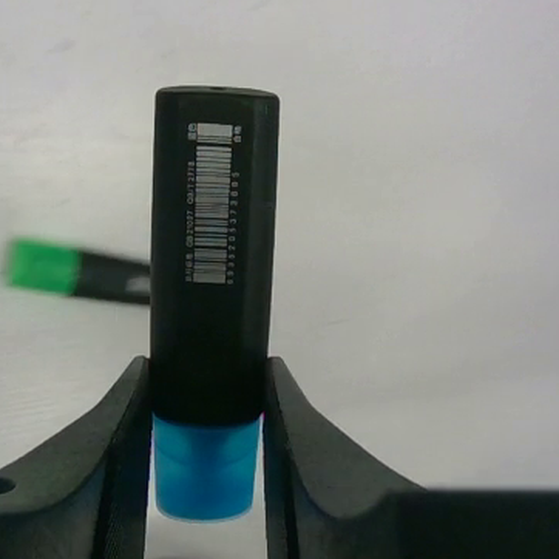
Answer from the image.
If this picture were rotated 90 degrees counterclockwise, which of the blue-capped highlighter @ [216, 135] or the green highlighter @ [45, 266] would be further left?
the blue-capped highlighter
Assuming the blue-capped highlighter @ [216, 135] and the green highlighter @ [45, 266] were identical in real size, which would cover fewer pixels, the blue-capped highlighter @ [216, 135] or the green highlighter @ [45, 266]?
the green highlighter
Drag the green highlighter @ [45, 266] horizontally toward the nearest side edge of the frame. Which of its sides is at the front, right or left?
left
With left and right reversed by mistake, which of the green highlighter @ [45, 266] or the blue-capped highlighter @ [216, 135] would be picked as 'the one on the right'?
the green highlighter
